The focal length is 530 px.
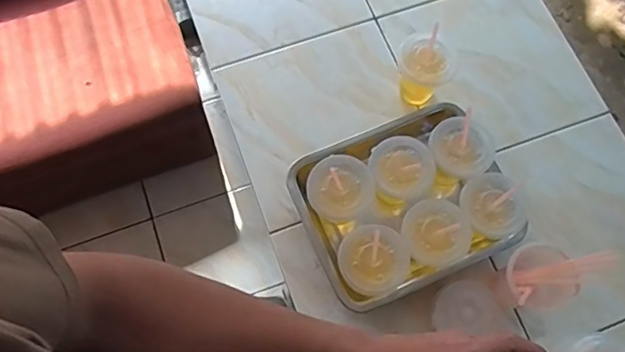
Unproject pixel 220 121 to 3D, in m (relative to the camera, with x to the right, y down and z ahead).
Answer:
(-0.274, -0.162, 1.591)

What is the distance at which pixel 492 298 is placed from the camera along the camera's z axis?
0.757 m

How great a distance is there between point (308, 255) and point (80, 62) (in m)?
0.820

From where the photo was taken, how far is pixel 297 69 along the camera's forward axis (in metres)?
0.903

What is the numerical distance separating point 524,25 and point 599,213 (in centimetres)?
34.7

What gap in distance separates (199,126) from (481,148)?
79.3 centimetres

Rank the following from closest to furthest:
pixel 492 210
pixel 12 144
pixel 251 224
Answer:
pixel 492 210 < pixel 12 144 < pixel 251 224

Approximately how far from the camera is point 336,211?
720 millimetres

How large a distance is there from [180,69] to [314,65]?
48.4cm

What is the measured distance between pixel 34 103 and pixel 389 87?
2.746ft

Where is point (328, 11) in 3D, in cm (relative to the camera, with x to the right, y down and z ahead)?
(2.8, -28.8, 93.3)

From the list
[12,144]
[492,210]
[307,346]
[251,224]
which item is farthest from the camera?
[251,224]

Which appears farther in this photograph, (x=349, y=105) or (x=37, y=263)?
(x=349, y=105)

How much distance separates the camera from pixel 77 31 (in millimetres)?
1295

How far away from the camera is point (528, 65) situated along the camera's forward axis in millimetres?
918

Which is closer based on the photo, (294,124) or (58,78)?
(294,124)

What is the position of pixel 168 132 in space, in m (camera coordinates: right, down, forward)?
(-0.343, -0.105, 1.273)

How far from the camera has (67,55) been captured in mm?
1274

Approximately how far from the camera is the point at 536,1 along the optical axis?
957 millimetres

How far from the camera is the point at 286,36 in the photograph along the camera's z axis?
36.22 inches

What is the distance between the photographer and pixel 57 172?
1215mm

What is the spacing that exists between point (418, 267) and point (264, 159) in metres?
0.289

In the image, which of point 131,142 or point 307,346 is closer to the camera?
point 307,346
